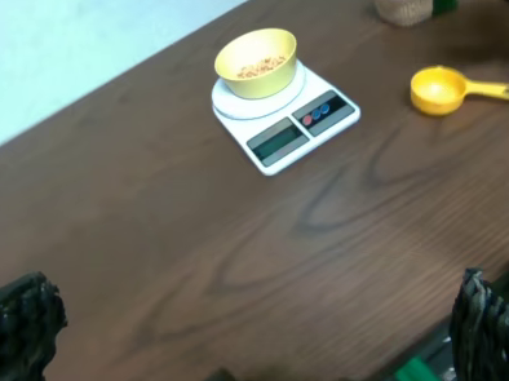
real distance the bowl near (265, 43) to the bright yellow scoop near (441, 87) - 25.3cm
the bowl near (265, 43) grasp width - 11.5cm
depth to the bright yellow scoop near (441, 87) - 52.2cm
